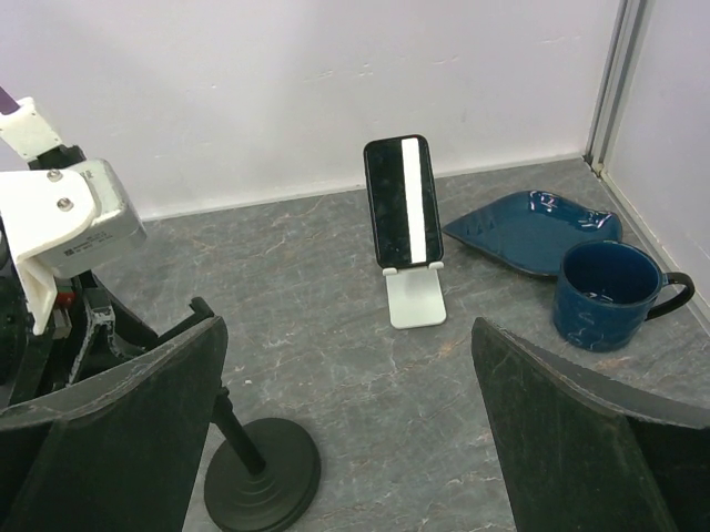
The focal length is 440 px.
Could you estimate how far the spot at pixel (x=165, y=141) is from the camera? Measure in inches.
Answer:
About 27.9 in.
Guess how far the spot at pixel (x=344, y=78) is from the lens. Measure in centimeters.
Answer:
About 64.0 cm.
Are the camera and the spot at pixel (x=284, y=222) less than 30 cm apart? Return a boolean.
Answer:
False
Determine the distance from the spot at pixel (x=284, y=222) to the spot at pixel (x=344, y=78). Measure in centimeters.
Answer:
About 23.8 cm.
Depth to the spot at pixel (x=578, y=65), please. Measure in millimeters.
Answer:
About 627 mm.
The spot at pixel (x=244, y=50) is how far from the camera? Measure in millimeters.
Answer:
About 613 mm.
